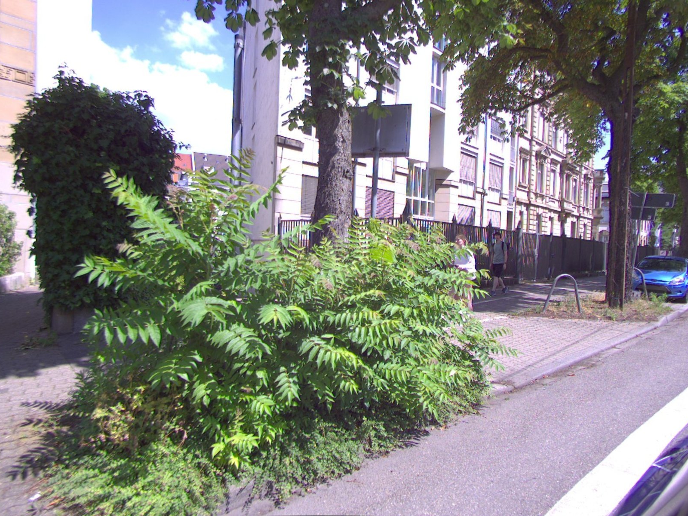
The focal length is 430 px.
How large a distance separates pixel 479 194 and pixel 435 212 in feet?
13.9

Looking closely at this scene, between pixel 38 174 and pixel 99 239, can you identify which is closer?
pixel 38 174

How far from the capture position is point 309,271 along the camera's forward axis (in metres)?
3.59

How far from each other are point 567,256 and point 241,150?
21.0 m

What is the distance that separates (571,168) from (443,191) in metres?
20.2

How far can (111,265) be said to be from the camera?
9.21ft

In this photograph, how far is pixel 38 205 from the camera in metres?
5.01

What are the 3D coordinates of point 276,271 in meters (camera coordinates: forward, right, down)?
(3.09, -0.50, 0.09)

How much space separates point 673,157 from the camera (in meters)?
19.5

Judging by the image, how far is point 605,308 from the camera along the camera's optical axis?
10306 millimetres

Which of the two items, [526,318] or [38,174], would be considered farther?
[526,318]

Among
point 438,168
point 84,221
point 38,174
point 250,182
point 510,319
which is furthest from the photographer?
point 438,168

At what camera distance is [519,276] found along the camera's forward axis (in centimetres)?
1650

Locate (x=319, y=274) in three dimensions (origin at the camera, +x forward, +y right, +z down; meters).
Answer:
(3.07, -0.18, 0.11)

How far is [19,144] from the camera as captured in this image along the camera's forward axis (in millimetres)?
4935

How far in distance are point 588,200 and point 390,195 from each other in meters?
32.0

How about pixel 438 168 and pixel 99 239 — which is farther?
pixel 438 168

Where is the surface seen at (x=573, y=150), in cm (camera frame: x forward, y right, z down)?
(2159, 1128, -512)

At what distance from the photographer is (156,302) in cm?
289

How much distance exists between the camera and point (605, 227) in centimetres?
5350

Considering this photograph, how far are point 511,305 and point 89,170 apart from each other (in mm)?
9072

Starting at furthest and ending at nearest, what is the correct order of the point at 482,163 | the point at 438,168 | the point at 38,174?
the point at 482,163 → the point at 438,168 → the point at 38,174

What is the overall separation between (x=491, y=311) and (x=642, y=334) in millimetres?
2683
